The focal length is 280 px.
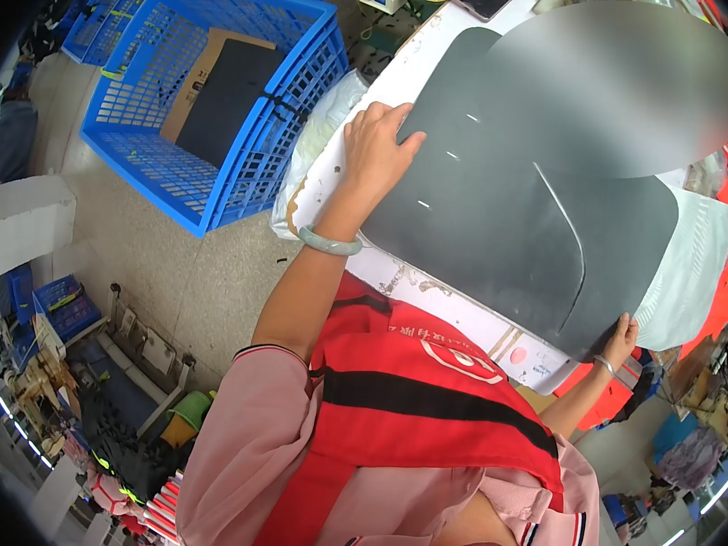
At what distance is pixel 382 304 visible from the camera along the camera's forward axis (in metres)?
0.433

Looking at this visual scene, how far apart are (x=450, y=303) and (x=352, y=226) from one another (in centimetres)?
20.1

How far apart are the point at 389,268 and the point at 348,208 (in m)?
0.132

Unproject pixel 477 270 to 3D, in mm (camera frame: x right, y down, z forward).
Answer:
(164, -4, 381)

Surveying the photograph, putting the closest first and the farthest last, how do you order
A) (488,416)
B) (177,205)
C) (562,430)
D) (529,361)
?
(488,416)
(562,430)
(529,361)
(177,205)

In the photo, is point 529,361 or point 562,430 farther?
point 529,361

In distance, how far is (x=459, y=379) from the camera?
240 mm

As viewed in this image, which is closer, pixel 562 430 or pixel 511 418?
pixel 511 418

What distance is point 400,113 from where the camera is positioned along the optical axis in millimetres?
293

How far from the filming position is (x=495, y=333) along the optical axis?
41.2 centimetres

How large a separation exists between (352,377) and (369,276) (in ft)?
0.647

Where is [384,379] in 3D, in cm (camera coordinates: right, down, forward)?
(1.7, 9.0, 22.4)

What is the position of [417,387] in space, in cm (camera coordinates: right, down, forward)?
(4.5, 9.8, 22.2)

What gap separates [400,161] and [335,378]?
0.234 metres

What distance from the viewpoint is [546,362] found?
42.4 centimetres

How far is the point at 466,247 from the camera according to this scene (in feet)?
1.223

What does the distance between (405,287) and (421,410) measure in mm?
221

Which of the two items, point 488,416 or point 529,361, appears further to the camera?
point 529,361

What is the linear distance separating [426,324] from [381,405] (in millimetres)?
193

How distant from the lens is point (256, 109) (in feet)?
1.593

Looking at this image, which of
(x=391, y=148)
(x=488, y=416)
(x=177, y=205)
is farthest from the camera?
(x=177, y=205)

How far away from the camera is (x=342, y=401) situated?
207 mm

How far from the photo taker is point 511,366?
42.8 cm
